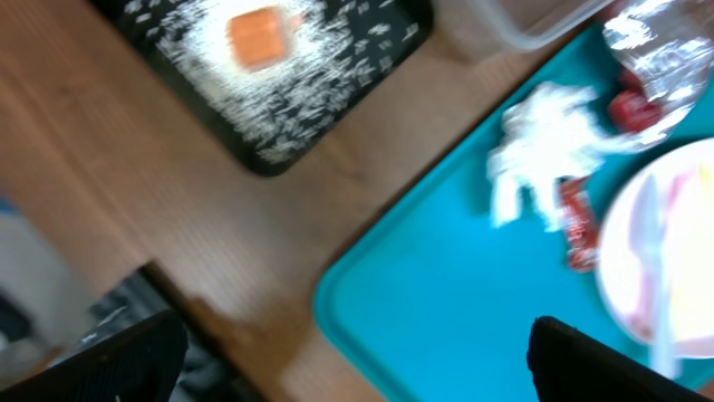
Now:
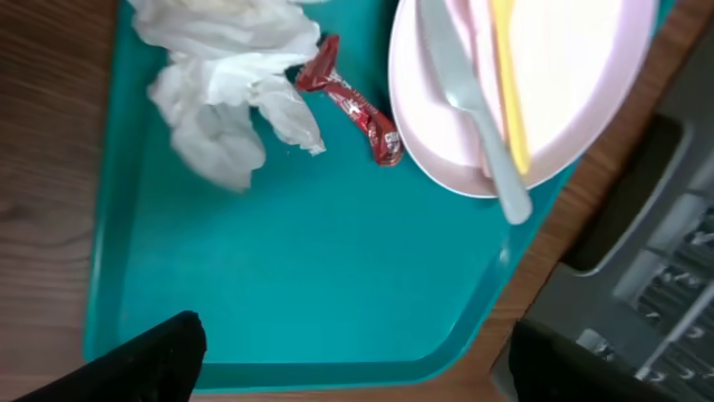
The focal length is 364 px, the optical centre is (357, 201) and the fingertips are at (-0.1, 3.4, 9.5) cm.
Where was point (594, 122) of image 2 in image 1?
out of view
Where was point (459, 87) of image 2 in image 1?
[650, 247]
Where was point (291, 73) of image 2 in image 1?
[562, 179]
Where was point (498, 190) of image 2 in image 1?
[654, 344]
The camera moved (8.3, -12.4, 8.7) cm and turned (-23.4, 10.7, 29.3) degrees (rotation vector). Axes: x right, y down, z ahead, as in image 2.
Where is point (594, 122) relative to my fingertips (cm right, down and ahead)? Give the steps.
Match in image 1: out of view, so can't triangulate
Depth by eye ≈ 26.2 cm
Right of the camera ≈ 17.2 cm
Down from the camera ≈ -5.8 cm
From the fingertips = (right, down, depth) - fingertips = (17.2, -5.8, 26.2) - (-0.1, 3.4, 9.5) = (17.3, -9.2, 16.7) cm
Would the fingertips close on that exact spot? no
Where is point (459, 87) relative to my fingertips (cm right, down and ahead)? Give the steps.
Match in image 1: (650, 247)
Lens distortion: small
Without the rotation = (650, 247) rotated by (23.4, -10.7, -29.3) degrees = (526, -29)
Disparity in y = -29 - 87 = -116 px
Pixels from centre = -29 - 201 = -230 px
Depth = (focal length × move down - pixels from centre × move ahead) / disparity = (364 × (-12.4) - (-230) × 8.7) / (-116) = (-4513.6 - (-2001)) / (-116) = -2512.6 / (-116) = 21.7 cm
Right of the camera = (x - centre x) × depth / focal length = (459 - 357) × 21.7 / 364 = 6.1 cm
Down from the camera = (y - centre y) × depth / focal length = (87 - 201) × 21.7 / 364 = -6.8 cm
From the fingertips = (right, down, depth) - fingertips = (6.1, -6.8, 21.7) - (-0.1, 3.4, 9.5) = (6.2, -10.2, 12.2) cm
Would the fingertips close on that exact spot? no
